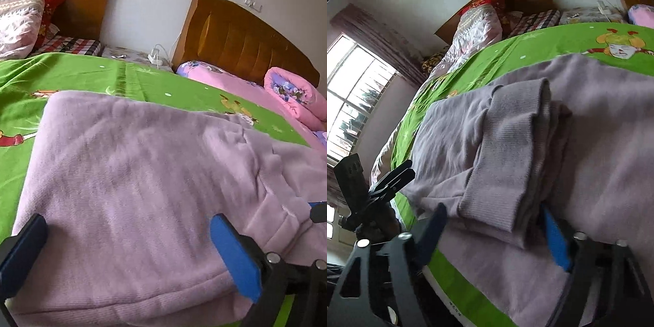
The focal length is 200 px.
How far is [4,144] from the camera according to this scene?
14.7cm

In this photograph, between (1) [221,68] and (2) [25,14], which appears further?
(1) [221,68]

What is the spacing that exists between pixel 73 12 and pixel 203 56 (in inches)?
39.91

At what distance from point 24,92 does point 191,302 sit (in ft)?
0.937

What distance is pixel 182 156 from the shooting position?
15.5 cm

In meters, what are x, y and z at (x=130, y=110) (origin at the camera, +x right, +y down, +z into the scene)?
(-0.027, -0.044, 0.164)

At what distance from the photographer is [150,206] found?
4.74 inches

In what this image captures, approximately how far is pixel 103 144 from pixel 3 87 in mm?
193

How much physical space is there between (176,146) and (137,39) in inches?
59.16

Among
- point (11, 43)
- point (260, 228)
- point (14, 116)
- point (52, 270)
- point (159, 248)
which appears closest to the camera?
point (52, 270)

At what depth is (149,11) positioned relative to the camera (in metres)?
1.177

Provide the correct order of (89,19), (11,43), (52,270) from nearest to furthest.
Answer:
(52,270), (11,43), (89,19)

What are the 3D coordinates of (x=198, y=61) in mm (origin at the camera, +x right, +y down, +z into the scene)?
(273, -709, 1283)

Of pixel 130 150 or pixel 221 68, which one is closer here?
pixel 130 150

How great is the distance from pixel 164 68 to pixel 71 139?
1232 millimetres

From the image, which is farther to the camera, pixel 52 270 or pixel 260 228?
pixel 260 228

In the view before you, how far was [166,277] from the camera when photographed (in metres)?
0.095

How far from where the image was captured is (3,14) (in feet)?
1.957

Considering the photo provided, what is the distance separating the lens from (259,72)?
4.928ft

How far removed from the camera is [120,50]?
125.8cm

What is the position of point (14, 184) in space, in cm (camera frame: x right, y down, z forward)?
(-11.5, 1.8, 12.6)

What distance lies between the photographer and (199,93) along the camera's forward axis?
44.0 centimetres

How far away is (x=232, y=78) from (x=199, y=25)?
18.27 inches
